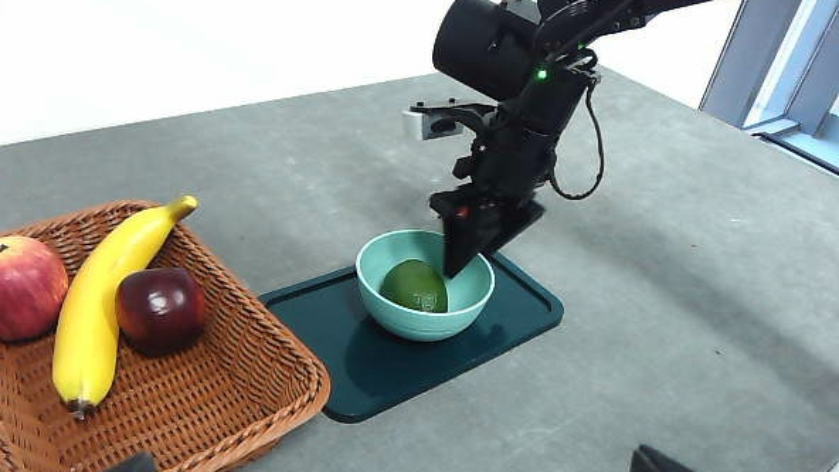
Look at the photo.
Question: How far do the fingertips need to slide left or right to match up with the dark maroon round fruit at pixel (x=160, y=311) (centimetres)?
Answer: 17.4 cm to the left

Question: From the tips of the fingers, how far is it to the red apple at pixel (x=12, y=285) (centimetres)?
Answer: around 44.3 cm

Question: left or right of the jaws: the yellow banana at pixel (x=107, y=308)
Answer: left

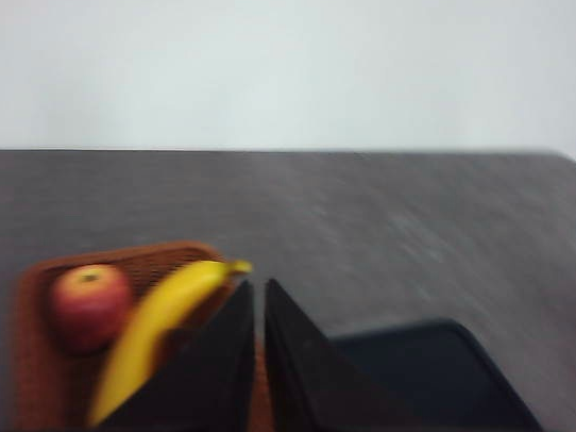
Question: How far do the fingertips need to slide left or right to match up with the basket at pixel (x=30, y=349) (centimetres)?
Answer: 18.8 cm to the left

